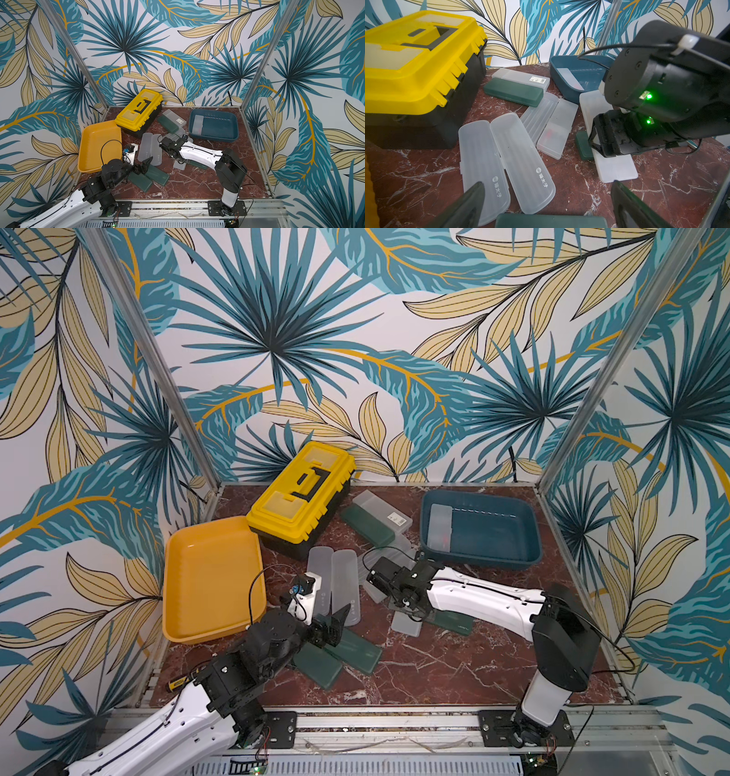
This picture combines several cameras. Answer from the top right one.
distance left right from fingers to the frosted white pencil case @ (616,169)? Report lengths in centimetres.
right: 12.0 centimetres
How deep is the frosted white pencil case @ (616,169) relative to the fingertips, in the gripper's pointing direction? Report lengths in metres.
0.094 metres
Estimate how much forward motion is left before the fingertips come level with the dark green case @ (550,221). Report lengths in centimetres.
5.8 centimetres
